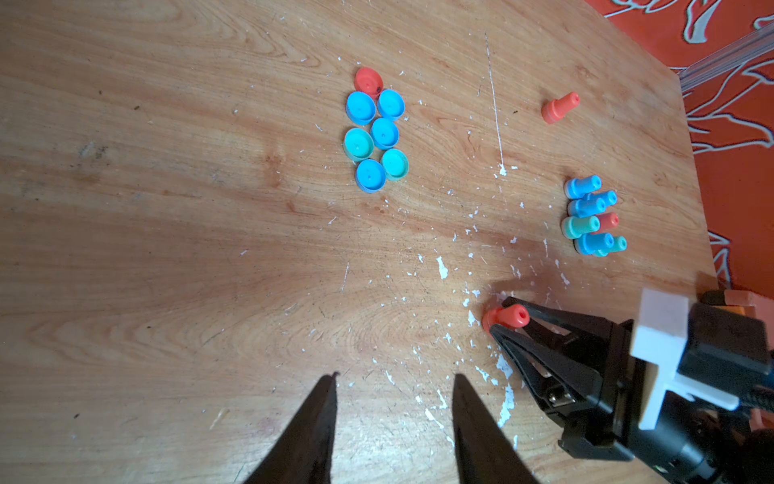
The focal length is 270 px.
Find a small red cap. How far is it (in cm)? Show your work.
Position in the image: (369, 83)
Endpoints: (355, 75), (383, 88)
Size in pixels = sqrt((383 - 355)^2 + (88 - 75)^2) = 31 px
Physical size: about 2.7 cm
Distance from the camera = focal length * physical size / size in pixels = 270 * 2.7 / 31 = 23.5 cm
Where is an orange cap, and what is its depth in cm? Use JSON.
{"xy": [557, 108], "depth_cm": 35.0}
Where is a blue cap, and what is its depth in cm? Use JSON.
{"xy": [361, 108], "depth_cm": 24.6}
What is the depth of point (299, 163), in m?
0.217
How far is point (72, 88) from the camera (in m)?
0.166
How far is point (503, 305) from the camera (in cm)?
26.4
